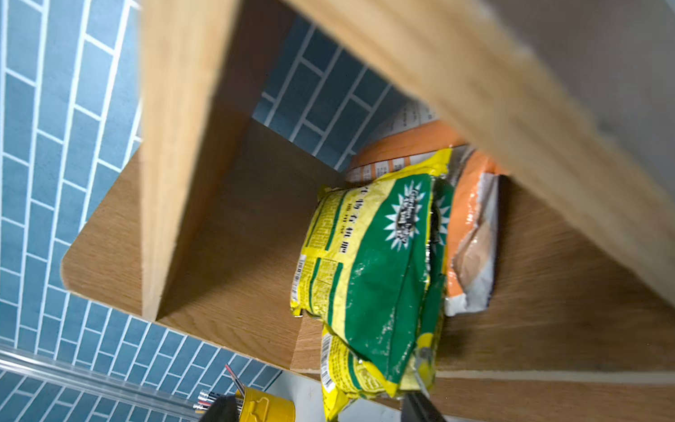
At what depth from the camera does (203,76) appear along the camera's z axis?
0.062 meters

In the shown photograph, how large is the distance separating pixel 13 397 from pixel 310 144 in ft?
2.796

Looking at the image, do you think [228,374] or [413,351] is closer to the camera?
[413,351]

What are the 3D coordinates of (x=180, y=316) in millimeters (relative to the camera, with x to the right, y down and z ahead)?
(-150, 93, 269)

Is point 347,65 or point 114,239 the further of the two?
point 347,65

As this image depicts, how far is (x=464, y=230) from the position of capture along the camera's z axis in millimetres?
144

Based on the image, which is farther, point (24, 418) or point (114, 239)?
point (24, 418)

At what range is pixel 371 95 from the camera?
453 millimetres

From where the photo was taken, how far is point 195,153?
8.4 centimetres

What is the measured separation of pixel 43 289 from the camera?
559mm

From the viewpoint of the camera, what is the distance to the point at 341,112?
45.8 centimetres

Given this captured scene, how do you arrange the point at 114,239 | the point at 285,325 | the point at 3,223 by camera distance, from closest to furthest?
the point at 114,239 < the point at 285,325 < the point at 3,223

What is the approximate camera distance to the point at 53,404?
2.050 ft

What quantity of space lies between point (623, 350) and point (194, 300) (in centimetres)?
29.4

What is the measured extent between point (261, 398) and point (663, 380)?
0.616 m

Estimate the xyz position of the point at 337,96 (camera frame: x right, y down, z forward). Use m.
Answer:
(-0.001, -0.151, 0.448)

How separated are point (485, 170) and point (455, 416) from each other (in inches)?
11.02

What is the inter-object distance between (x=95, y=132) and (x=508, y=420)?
611mm

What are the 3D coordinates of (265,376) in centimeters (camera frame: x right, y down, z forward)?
(-18.7, 40.2, 75.0)

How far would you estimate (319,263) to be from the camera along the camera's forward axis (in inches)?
8.62

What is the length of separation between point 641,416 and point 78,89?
66.0cm

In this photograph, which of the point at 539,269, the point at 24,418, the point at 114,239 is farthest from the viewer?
the point at 24,418

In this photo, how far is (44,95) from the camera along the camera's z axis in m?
0.403
